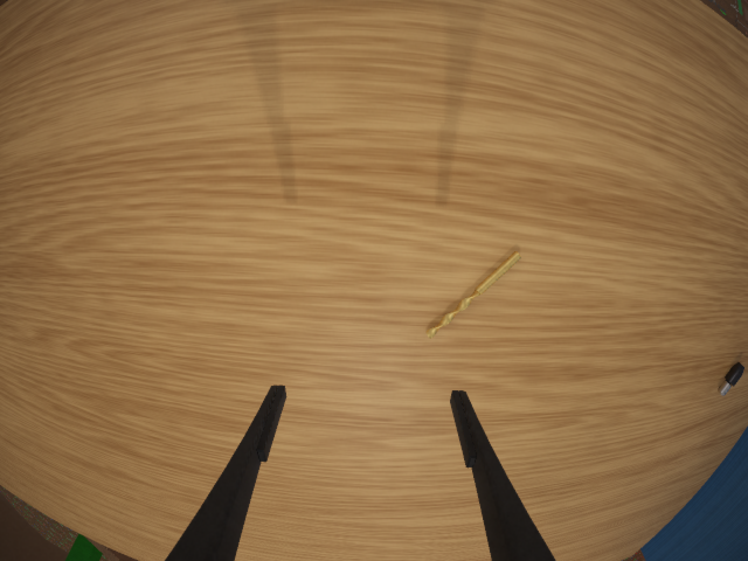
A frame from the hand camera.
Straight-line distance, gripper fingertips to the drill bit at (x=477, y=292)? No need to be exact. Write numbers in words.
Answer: Seventy-seven millimetres
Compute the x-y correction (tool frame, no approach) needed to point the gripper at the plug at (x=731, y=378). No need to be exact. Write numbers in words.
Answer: Three hundred twenty-seven millimetres to the right, then seventy-six millimetres down
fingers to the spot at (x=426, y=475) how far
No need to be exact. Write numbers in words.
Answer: One hundred fifty-two millimetres
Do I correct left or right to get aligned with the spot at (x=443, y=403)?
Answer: Right
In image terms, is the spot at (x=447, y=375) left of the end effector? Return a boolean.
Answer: False
